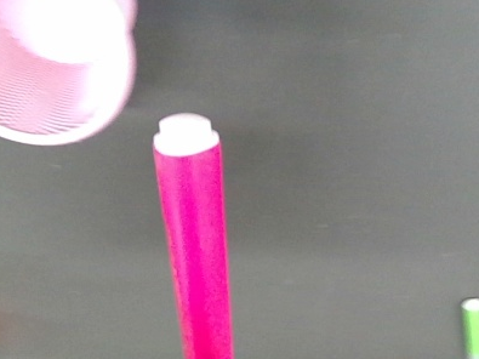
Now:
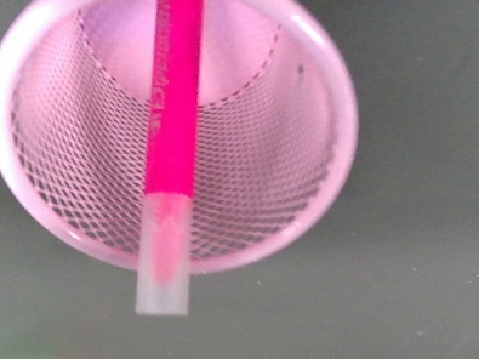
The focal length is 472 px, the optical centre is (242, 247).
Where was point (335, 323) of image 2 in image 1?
hidden
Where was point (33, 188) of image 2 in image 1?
out of view
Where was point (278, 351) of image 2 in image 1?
[169, 295]
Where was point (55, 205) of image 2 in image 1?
out of view
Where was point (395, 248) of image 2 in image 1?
[249, 196]
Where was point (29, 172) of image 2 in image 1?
out of view
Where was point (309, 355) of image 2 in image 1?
hidden
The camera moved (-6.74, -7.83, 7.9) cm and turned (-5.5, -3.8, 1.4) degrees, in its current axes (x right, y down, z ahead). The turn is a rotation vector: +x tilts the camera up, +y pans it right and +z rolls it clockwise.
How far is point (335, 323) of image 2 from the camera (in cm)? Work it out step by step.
Match in image 1: hidden, so can't triangulate
Estimated depth ~ 35.0 cm
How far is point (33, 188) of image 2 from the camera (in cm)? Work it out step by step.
Match in image 1: out of view, so can't triangulate
Estimated depth ~ 12.3 cm
